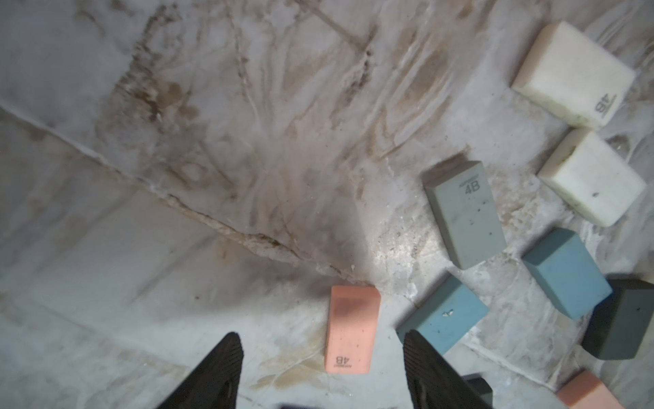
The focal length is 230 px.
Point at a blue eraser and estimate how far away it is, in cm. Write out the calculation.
Pixel: (442, 318)
Endpoints: (423, 303), (459, 339)
Apparent span = √((459 - 423)² + (339 - 303)²) = 51 px
Real span ≈ 2.6 cm
Distance from the camera = focal length × real span / apparent span = 230 × 2.6 / 51 = 11.7 cm
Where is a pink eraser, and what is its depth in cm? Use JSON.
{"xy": [352, 329], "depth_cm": 11.8}
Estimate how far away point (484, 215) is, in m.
0.11
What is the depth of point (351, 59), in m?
0.10
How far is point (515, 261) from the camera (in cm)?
12.6
